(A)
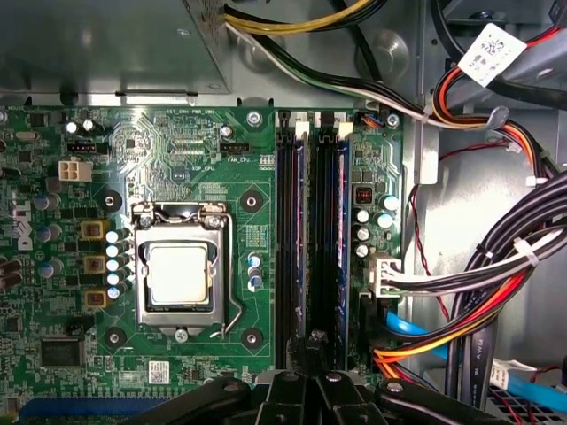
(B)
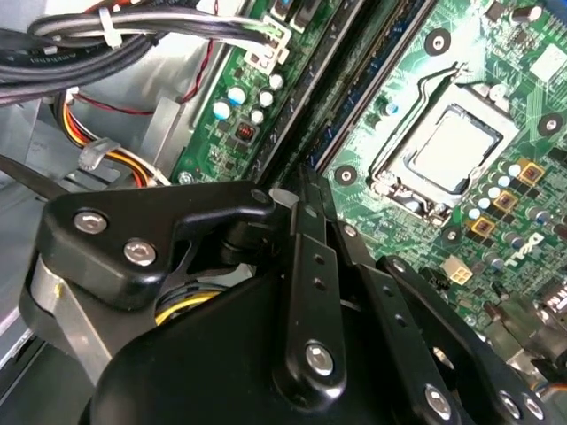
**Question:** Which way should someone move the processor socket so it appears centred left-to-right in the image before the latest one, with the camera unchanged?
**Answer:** right

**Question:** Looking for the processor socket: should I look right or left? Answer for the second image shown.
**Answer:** right

